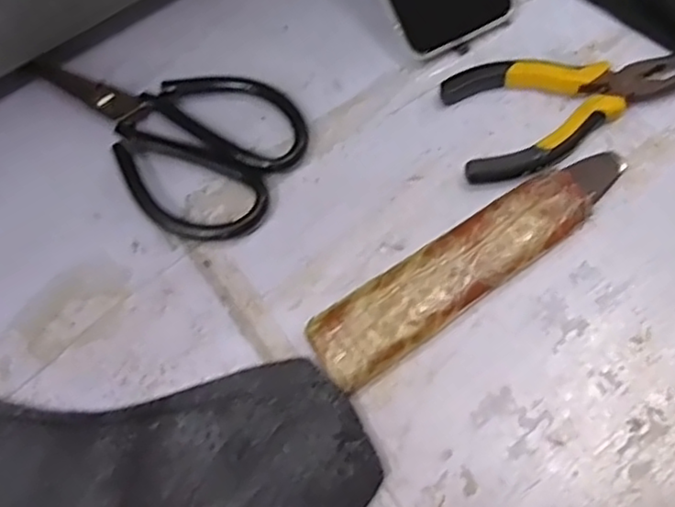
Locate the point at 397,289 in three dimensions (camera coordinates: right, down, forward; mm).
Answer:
(32, 18, 330)

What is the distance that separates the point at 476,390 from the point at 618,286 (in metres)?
0.093

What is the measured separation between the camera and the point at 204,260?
1.210 feet

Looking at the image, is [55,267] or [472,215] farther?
[55,267]

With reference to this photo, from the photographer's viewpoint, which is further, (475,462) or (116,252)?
(116,252)

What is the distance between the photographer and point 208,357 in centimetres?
35.0

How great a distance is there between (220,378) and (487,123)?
20.3cm

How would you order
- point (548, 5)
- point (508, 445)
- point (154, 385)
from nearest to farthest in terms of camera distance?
point (508, 445), point (154, 385), point (548, 5)

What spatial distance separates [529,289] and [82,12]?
303 mm

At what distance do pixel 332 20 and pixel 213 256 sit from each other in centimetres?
16.4

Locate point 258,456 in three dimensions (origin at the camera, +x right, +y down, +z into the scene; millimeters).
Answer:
(-34, 93, 319)

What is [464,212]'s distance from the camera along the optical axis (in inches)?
13.80

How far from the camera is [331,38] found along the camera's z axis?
1.333 feet

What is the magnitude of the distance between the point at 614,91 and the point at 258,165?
0.675 feet

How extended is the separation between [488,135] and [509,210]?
0.060 meters

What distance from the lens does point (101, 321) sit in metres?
0.364

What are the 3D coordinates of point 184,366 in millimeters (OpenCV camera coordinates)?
(-74, 56, 350)

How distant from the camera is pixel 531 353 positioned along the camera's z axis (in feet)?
1.065

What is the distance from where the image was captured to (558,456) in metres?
0.306

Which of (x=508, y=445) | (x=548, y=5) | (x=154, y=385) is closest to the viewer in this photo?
(x=508, y=445)

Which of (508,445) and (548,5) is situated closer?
(508,445)

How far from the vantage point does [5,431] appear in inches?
13.56

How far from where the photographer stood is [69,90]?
15.82 inches
